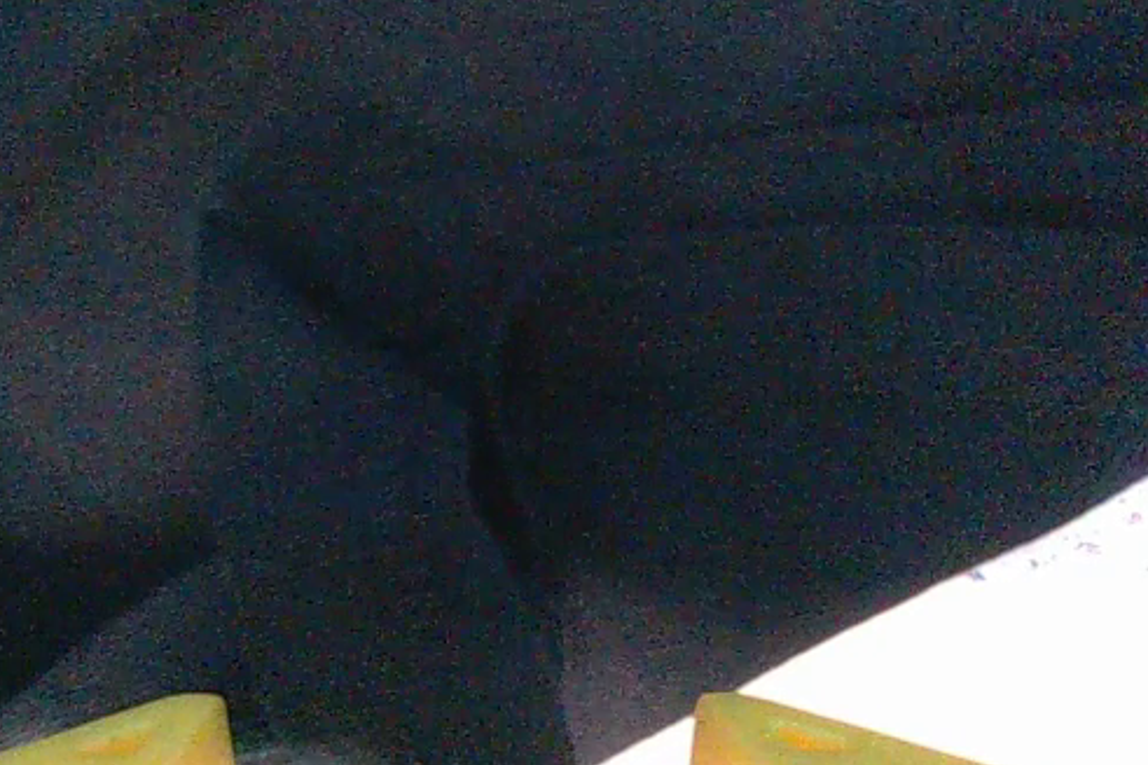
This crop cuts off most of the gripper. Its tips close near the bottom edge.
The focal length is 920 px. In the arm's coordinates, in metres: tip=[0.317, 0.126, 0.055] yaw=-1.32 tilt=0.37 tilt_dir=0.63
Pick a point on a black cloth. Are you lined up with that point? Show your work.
Black cloth: pixel (429, 298)
Where the gripper would land: (497, 606)
Offset right in the image ≈ -0.009 m
Offset up in the image ≈ 0.045 m
Image right, in the arm's axes = (cos(yaw), sin(yaw)) = (cos(-1.32), sin(-1.32)) = (0.248, -0.969)
Image up, in the arm's axes = (-sin(yaw), cos(yaw)) = (0.969, 0.248)
Move = offset right · image right + offset up · image up = -0.009 · (0.248, -0.969) + 0.045 · (0.969, 0.248) = (0.041, 0.020) m
Goal = tip + move = (0.317, 0.126) + (0.041, 0.020) = (0.358, 0.146) m
Distance to move = √(0.041² + 0.020²) = 0.046 m
Lined up (within 0.02 m)? 0.046 ≥ 0.02, so no
